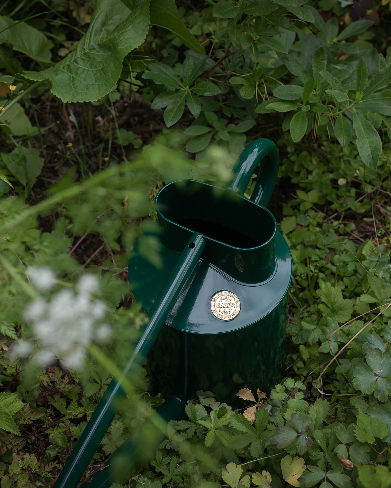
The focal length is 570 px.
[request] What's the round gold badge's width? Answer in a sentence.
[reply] In reality, the round gold badge is 1.5 inches wide.
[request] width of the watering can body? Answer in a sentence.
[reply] The span of the watering can body from edge to edge is 8.3 inches.
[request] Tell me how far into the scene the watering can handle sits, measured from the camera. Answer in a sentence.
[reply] From the lens, the watering can handle is about 30.5 inches away.
